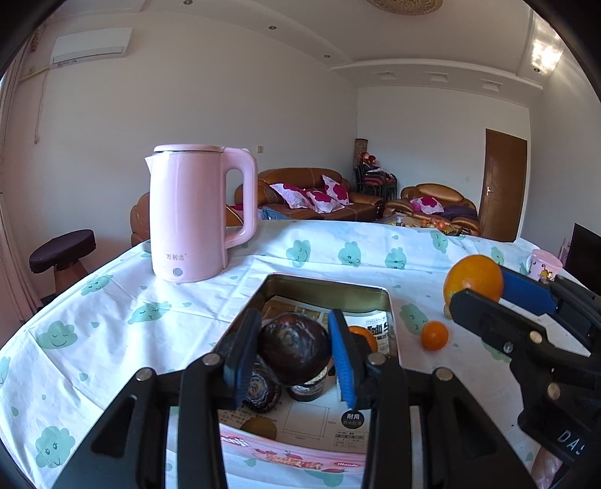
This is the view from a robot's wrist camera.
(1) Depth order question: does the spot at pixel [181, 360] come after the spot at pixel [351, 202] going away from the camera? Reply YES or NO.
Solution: NO
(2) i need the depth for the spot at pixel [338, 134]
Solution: approximately 3647 millimetres
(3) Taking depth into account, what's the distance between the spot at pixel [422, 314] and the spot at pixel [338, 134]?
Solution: approximately 4118 millimetres
